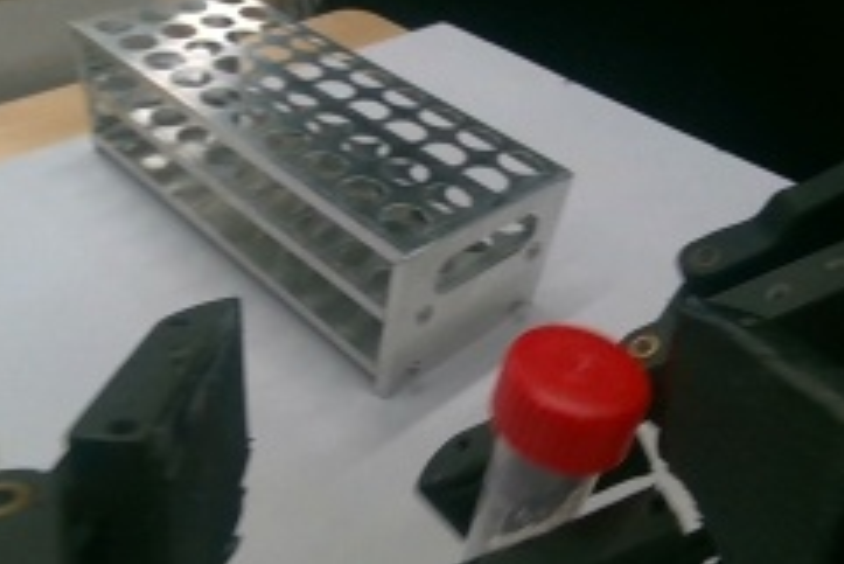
To fit around the perforated metal tube rack, the fingers should spread 120 millimetres.
